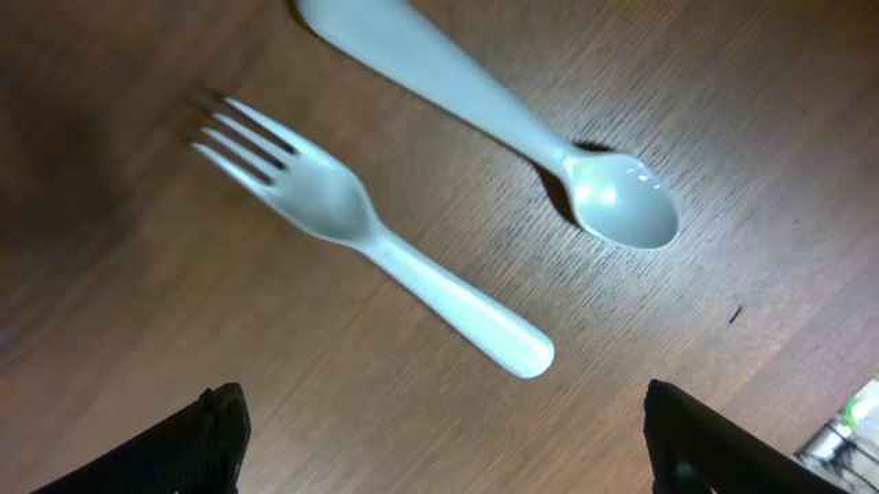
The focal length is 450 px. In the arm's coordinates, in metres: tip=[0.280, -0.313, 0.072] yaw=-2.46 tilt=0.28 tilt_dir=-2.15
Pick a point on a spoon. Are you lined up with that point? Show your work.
Spoon: at (624, 207)
Going straight down, the gripper lands at: (382, 273)
Gap right in the picture ≈ 0.094 m
Gap up in the picture ≈ 0.021 m
Picture right, in the arm's axes = (cos(yaw), sin(yaw)) = (cos(-2.46), sin(-2.46)) = (-0.777, -0.630)
Picture up, in the arm's axes = (-sin(yaw), cos(yaw)) = (0.630, -0.777)
Move = gap right × picture right + gap up × picture up = 0.094 × (-0.777, -0.630) + 0.021 × (0.630, -0.777) = (-0.060, -0.076) m
New position = tip + move = (0.280, -0.313) + (-0.060, -0.076) = (0.220, -0.389) m
Length of the move = √((-0.060)² + (-0.076)²) = 0.097 m
Lined up (within 0.02 m)? 0.097 ≥ 0.02, so no
